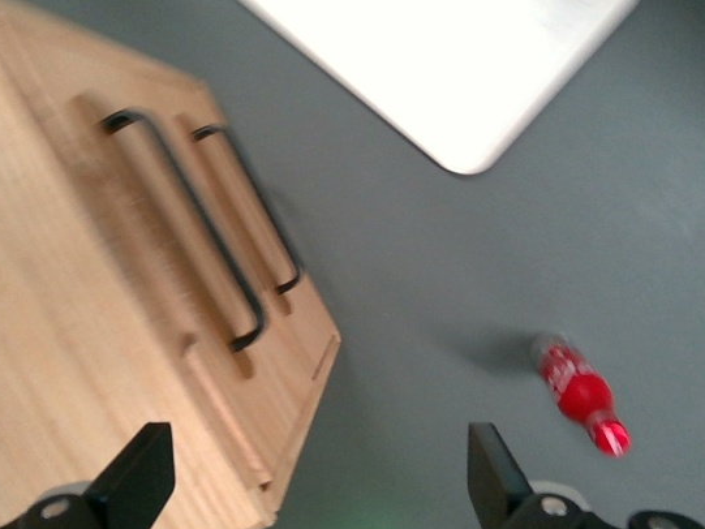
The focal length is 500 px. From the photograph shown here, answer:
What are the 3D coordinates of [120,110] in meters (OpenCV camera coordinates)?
(-0.163, -0.109, 0.348)

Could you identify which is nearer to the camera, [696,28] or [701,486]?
[696,28]

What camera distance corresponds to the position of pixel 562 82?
0.535 metres

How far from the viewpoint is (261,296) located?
43.9 centimetres

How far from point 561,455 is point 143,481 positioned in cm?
61.5

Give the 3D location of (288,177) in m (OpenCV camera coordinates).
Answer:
(-0.075, -0.102, 0.588)

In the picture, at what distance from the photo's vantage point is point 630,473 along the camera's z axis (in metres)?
0.618

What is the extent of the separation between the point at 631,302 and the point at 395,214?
28.8cm

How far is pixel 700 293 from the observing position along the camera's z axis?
22.23 inches

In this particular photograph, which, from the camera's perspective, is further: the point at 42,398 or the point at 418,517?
the point at 418,517

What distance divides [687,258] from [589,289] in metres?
0.108

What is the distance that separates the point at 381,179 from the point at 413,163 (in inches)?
1.60

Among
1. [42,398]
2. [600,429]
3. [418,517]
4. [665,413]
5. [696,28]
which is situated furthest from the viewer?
[418,517]

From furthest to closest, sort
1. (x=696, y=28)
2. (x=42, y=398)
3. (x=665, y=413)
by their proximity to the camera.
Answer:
1. (x=665, y=413)
2. (x=696, y=28)
3. (x=42, y=398)

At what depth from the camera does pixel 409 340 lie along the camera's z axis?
61.4 centimetres

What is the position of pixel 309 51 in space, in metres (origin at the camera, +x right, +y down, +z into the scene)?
(-0.048, -0.238, 0.556)

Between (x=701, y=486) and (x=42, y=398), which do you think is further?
(x=701, y=486)

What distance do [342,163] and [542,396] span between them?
1.211 ft

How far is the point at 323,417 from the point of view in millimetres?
646

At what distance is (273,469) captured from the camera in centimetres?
31.4

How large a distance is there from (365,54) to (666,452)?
0.590 m

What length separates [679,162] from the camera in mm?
539

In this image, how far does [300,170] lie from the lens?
0.585m
